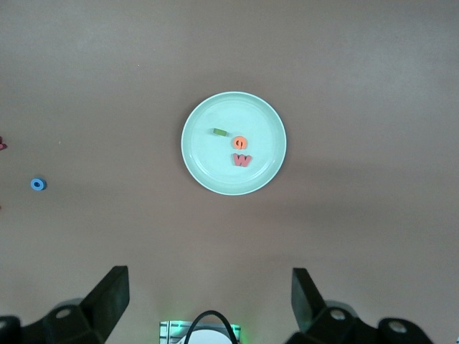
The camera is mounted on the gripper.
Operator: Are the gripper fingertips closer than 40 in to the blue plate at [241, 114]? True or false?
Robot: True
